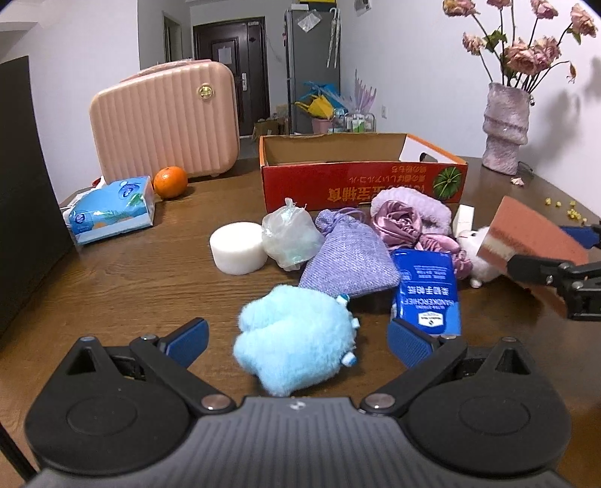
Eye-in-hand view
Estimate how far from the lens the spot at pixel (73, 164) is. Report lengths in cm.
220.1

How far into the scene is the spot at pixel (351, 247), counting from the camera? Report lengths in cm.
23.4

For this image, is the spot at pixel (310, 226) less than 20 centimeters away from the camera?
no

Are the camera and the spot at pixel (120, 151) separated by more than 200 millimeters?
yes

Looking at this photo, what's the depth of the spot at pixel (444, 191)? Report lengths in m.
0.398

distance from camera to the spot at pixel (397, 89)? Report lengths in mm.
1488

